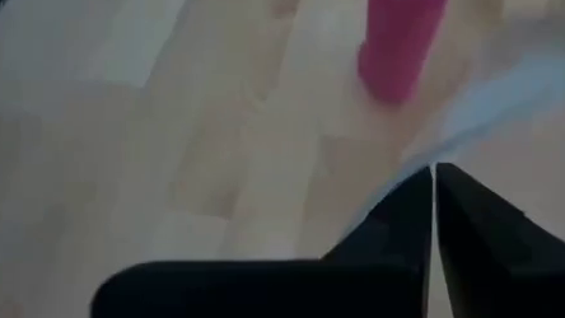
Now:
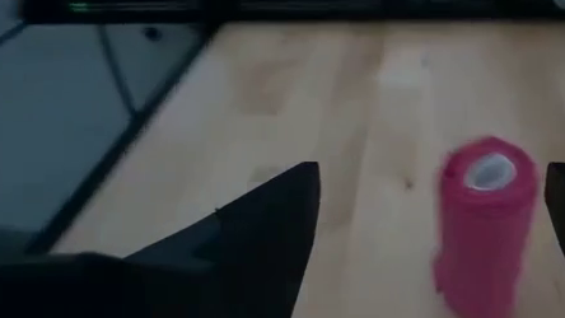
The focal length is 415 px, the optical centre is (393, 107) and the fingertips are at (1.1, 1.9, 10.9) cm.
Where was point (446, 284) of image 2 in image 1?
[365, 65]
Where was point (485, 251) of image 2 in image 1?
[399, 40]
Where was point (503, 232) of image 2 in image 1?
[416, 27]
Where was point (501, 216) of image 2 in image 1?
[416, 15]
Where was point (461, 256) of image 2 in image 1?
[380, 42]
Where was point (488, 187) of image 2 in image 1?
out of view
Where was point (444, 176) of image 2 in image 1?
out of view
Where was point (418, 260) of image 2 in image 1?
[347, 51]
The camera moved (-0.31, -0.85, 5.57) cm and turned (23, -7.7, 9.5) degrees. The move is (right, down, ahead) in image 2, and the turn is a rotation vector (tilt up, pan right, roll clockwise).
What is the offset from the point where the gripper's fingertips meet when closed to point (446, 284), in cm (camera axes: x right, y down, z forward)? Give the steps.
Match in image 1: (365, 65)
Lens distortion: small
Without the rotation = (365, 65) rotated by (-23, 7.7, -9.5) degrees = (429, 236)
Parallax in y = 236 - 284 = -48 px
Pixels from centre = 236 - 107 = 129 px
Depth = (focal length * move down - pixels from centre * move ahead) / parallax = (415 * (-0.85) - 129 * 5.57) / (-48) = (-352.75 - 718.53) / (-48) = -1071.28 / (-48) = 22.3 cm
Right of the camera = (x - centre x) * depth / focal length = (446 - 393) * 22.3 / 415 = 2.8 cm
Down from the camera = (y - centre y) * depth / focal length = (284 - 107) * 22.3 / 415 = 9.5 cm
From the fingertips = (right, down, depth) - fingertips = (2.8, 9.5, 22.3) - (1.1, 1.9, 10.9) = (1.7, 7.6, 11.4) cm
Between the fingers? no
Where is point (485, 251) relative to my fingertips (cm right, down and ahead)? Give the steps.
Match in image 1: (399, 40)
Lens distortion: small
Without the rotation = (399, 40) rotated by (-23, 7.7, -9.5) degrees = (459, 204)
Parallax in y = 204 - 251 = -47 px
Pixels from centre = 204 - 107 = 97 px
Depth = (focal length * move down - pixels from centre * move ahead) / parallax = (415 * (-0.85) - 97 * 5.57) / (-47) = (-352.75 - 540.29) / (-47) = -893.04 / (-47) = 19.0 cm
Right of the camera = (x - centre x) * depth / focal length = (485 - 393) * 19.0 / 415 = 4.2 cm
Down from the camera = (y - centre y) * depth / focal length = (251 - 107) * 19.0 / 415 = 6.6 cm
From the fingertips = (right, down, depth) - fingertips = (4.2, 6.6, 19.0) - (1.1, 1.9, 10.9) = (3.1, 4.7, 8.1) cm
Between the fingers? no
